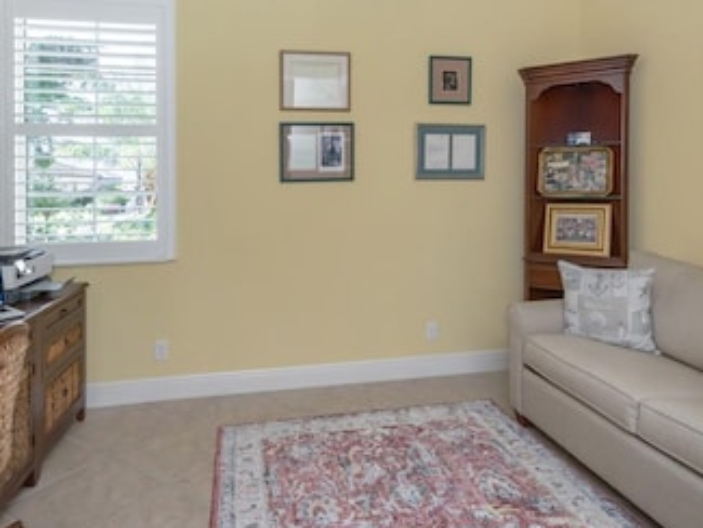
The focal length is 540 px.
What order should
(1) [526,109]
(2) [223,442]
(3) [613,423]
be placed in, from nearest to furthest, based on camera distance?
(3) [613,423], (2) [223,442], (1) [526,109]

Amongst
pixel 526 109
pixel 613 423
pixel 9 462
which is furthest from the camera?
pixel 526 109

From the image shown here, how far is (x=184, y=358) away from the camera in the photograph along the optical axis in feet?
10.5

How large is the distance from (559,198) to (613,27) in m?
1.10

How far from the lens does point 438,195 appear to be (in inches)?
135

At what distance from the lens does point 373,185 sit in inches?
131

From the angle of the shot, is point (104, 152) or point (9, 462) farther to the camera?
point (104, 152)

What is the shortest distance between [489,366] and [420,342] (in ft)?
1.66

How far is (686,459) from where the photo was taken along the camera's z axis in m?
1.83

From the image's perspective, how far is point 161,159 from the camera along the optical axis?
3021mm

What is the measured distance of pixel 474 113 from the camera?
134 inches

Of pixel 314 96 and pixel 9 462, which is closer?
pixel 9 462

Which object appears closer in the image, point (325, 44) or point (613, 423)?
point (613, 423)

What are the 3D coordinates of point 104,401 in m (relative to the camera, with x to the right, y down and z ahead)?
(-1.40, 0.75, 3.13)

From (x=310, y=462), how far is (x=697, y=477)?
1482 mm

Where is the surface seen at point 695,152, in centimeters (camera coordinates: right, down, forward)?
(175, -59, 269)

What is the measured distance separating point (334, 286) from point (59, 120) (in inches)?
72.6

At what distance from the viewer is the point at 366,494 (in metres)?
2.27

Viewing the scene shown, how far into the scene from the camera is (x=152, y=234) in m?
3.08

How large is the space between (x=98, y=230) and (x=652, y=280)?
2902 mm

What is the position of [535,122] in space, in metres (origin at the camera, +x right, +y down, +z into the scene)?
(1.15, -0.91, 3.28)

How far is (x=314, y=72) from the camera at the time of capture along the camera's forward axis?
3.14 m

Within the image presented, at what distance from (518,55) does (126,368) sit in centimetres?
312
